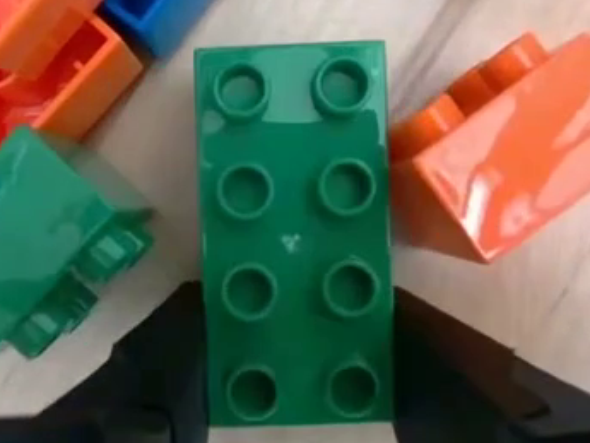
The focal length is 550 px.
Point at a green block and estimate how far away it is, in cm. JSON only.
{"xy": [291, 100], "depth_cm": 8.9}
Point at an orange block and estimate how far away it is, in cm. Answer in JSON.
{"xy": [539, 125], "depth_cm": 7.3}
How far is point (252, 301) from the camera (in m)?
0.09
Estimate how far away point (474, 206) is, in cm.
7.3
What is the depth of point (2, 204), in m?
0.07
